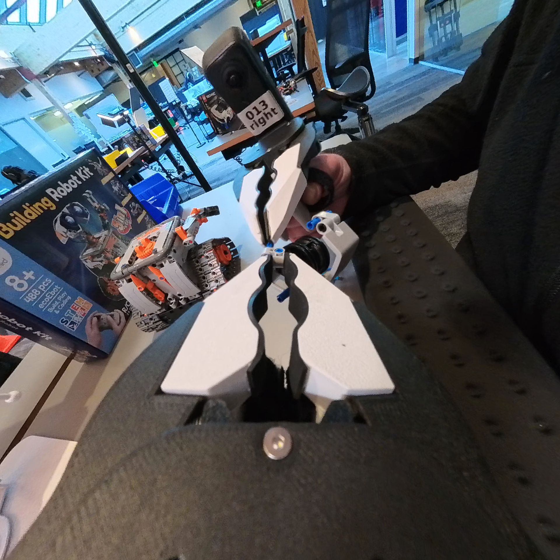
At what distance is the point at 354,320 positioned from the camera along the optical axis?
0.085 m

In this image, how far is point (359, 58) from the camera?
5.408ft

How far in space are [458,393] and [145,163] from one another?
3259 millimetres

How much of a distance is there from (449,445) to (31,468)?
17.92 inches

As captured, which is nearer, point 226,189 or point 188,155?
point 226,189

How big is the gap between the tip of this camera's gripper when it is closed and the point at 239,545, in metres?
0.128

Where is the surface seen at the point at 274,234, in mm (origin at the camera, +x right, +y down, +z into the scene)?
(-4, -32, 164)

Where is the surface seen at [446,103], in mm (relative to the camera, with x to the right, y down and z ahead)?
(192, -203, 271)

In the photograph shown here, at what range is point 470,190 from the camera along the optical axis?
4.385ft

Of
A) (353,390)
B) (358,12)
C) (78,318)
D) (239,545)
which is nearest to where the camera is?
(239,545)

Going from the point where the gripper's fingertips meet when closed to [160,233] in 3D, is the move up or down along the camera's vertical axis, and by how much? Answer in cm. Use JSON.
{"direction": "up", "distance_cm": 4.7}

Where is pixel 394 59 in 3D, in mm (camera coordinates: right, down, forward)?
(1777, -3439, 3657)

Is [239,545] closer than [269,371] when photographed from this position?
Yes

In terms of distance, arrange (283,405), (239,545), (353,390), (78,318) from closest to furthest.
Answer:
(239,545) → (353,390) → (283,405) → (78,318)

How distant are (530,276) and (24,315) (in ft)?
1.700

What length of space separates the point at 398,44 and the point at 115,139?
177.54 inches

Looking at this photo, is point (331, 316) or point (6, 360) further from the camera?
point (6, 360)

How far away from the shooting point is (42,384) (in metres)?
0.398

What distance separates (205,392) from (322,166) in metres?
0.241

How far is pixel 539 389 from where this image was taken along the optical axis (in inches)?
5.83

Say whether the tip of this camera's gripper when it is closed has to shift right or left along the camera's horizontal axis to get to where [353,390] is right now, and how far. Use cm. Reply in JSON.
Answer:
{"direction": "right", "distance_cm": 2.0}

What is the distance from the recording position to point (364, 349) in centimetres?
7.4

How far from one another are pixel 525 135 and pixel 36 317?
1.733 ft

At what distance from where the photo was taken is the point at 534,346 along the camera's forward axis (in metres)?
0.176

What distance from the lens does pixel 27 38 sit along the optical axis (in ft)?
15.826

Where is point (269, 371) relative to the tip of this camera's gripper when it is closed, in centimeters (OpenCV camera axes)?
(-1.1, 10.8, 8.7)

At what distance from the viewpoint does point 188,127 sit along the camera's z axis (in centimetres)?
493.8
